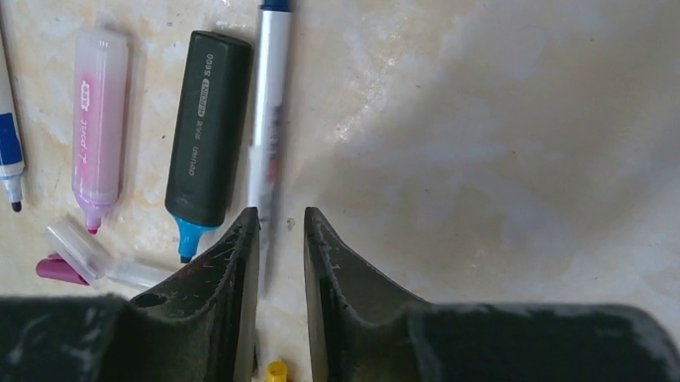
The forward distance from the fingertips along the gripper's axis to the pink highlighter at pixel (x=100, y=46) is 65 mm.
Measured left/right from the fingertips, the pink highlighter sits 75 mm left.
The gap from the gripper tips to the white pen at pixel (x=274, y=9) is around 69 mm.
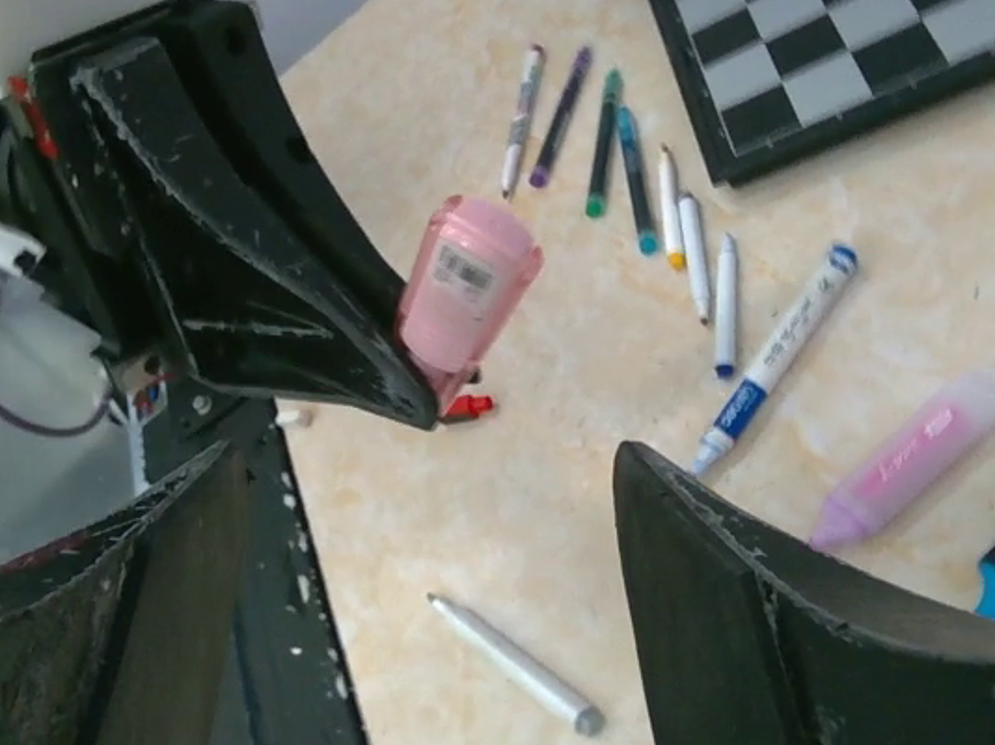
The forward distance from the fingertips along the gripper's axis to the pink highlighter at pixel (x=962, y=412) is 110 mm.
Measured left/right from the fingertips, the pink highlighter at pixel (x=962, y=412) sits 211 mm right.
